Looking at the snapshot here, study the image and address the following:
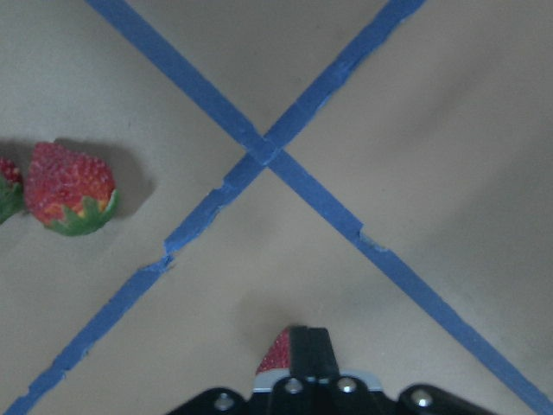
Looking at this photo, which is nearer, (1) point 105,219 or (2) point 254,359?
(1) point 105,219

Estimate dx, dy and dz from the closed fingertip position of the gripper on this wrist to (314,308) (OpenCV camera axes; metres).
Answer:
(0.005, -0.011, 0.027)

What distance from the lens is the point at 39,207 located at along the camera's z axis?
0.465 ft

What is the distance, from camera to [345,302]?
0.19 m

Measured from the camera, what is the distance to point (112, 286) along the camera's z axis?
0.18 m

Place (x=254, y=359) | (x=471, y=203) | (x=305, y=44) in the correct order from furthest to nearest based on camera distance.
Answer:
(x=254, y=359), (x=471, y=203), (x=305, y=44)

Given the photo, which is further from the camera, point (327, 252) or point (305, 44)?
point (327, 252)

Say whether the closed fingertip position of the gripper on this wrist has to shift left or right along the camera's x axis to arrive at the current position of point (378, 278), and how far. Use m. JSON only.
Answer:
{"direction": "right", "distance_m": 0.034}

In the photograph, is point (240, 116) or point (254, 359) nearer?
point (240, 116)

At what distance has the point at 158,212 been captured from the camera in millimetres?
172

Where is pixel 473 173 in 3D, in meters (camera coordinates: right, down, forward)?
(0.082, -0.015, 0.168)

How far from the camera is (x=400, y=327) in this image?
0.19 meters

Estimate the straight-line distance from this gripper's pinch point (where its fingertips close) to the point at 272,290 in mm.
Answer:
35

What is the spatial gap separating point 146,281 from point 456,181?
14.3cm

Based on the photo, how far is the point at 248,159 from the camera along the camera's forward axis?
0.542ft

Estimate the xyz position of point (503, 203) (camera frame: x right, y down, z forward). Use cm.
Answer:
(9.7, -0.2, 17.3)

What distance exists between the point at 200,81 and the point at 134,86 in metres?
0.03

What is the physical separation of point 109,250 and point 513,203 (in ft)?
0.58

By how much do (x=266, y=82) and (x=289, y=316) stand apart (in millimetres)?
105

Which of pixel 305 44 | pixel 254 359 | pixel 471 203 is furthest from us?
pixel 254 359

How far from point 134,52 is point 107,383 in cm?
15.7

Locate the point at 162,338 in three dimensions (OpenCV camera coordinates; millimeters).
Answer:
(-55, 62, 192)

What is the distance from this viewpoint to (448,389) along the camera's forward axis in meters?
0.20

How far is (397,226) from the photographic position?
17.5cm

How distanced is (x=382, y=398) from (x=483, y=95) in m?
0.12

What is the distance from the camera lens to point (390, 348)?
0.20m

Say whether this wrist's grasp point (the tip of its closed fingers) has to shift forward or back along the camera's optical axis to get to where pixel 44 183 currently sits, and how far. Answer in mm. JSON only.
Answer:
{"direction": "back", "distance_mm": 20}
